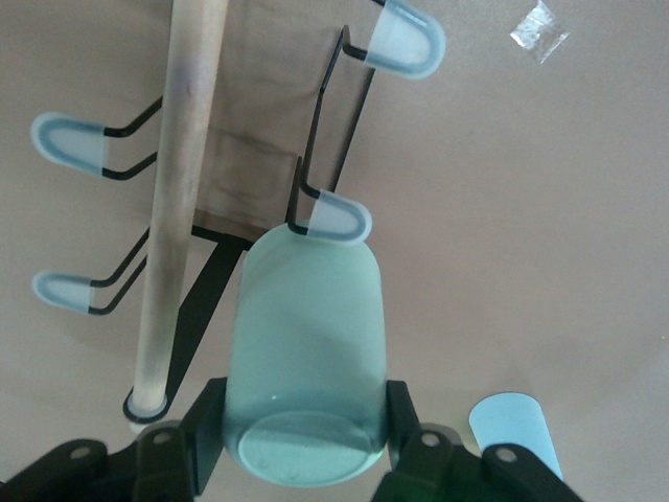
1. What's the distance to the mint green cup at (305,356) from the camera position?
12.9 cm
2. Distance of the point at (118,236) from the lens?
33.6 cm
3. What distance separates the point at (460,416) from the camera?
43.6 cm
